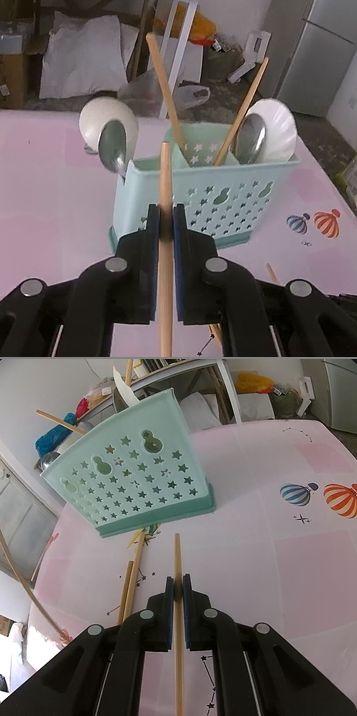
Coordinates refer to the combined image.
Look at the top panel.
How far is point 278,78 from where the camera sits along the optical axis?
1.892 meters

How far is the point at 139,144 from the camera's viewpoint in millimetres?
461

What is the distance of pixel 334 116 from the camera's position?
2108 millimetres

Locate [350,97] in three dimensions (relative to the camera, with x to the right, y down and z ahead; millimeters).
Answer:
(1480, -640, 1906)

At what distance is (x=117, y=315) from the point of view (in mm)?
70

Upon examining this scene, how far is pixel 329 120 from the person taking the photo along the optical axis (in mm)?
2175

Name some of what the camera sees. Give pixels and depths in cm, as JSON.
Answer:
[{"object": "mint utensil basket", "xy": [210, 192], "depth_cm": 24.9}, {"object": "wooden chopstick", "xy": [166, 307], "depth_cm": 11.6}, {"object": "fridge", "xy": [325, 11], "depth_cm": 145.3}]

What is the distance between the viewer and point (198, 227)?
29.0 centimetres

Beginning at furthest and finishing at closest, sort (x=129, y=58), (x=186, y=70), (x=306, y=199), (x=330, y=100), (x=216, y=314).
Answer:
(x=330, y=100), (x=186, y=70), (x=129, y=58), (x=306, y=199), (x=216, y=314)

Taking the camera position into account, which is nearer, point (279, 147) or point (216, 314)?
point (216, 314)

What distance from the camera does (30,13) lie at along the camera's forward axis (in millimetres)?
1368

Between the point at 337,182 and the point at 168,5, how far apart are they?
176.4 centimetres

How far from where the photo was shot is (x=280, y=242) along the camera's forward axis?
14.79 inches

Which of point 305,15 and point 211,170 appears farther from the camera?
point 305,15

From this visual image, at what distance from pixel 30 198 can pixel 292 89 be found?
80.40 inches

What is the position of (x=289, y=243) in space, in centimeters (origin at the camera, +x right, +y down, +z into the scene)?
(16.7, 10.1, 37.9)

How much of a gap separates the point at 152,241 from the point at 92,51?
1.491 metres

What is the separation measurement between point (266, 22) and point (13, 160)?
2317mm
